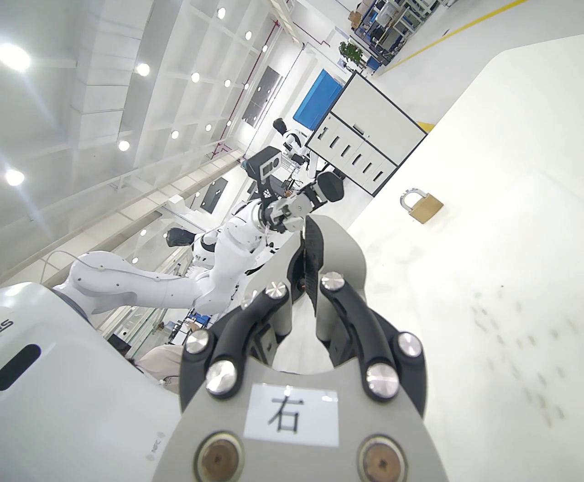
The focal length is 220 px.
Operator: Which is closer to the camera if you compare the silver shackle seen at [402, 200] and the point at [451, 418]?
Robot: The point at [451, 418].
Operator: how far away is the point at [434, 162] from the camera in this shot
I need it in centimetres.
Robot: Approx. 41.6 cm.
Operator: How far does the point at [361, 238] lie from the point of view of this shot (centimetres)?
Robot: Approx. 52.8 cm.
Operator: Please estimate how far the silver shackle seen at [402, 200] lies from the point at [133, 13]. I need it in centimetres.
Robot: Approx. 470.2 cm.
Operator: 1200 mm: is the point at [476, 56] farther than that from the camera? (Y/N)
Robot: Y.
